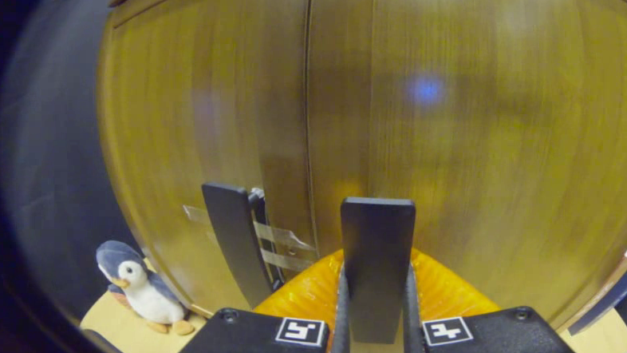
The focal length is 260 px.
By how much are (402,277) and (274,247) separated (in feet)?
0.317

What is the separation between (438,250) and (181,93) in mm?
217

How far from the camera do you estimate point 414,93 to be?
0.112 meters

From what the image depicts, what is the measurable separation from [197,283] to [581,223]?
40.7 cm

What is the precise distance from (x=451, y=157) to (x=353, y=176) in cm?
5.5

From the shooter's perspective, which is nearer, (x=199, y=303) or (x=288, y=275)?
(x=288, y=275)

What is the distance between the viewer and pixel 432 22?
0.093m

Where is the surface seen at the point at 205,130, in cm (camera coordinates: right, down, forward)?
(-7.8, -3.4, 16.7)

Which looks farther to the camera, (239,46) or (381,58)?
(239,46)

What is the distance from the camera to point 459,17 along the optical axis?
3.42 inches

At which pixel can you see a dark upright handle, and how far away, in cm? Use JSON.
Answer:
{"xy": [236, 242], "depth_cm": 15.0}

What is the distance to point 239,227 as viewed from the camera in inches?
5.58

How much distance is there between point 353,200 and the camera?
10.7 cm

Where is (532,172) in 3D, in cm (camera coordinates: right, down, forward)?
(12.0, 0.1, 10.4)

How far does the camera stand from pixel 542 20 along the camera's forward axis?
6.7 centimetres

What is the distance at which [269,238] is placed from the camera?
0.174m

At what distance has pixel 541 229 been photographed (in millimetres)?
114
